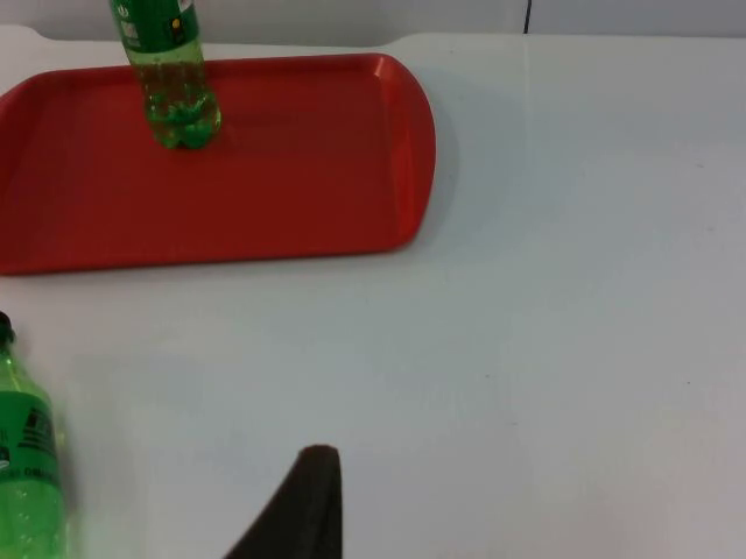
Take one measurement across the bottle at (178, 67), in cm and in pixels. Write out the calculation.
True span ~ 5.3 cm
Edge pixels: (138, 77), (203, 61)
Span in pixels = sqrt((203 - 138)**2 + (77 - 61)**2) = 67 px
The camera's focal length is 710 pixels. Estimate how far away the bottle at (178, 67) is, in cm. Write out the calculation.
Distance from the camera = focal length * true span / span in pixels = 710 * 5.3 / 67 = 56.2 cm
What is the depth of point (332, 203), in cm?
56.8
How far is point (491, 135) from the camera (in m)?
0.619
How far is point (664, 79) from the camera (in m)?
0.661
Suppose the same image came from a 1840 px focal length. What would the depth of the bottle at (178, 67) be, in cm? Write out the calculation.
Distance from the camera = focal length * true span / span in pixels = 1840 * 5.3 / 67 = 145.6 cm
